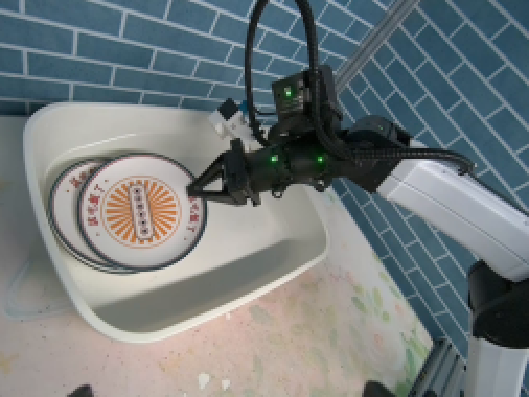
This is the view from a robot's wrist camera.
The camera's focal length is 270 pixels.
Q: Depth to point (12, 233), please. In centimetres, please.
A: 30cm
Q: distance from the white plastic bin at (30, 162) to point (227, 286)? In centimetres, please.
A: 31cm
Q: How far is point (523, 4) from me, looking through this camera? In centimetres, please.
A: 67cm
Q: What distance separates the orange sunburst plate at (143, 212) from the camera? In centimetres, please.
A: 38cm
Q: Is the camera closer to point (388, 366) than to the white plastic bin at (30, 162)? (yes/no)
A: No
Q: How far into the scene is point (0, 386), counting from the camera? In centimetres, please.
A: 22cm
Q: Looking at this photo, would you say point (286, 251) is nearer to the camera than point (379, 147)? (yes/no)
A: No
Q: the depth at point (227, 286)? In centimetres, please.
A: 45cm
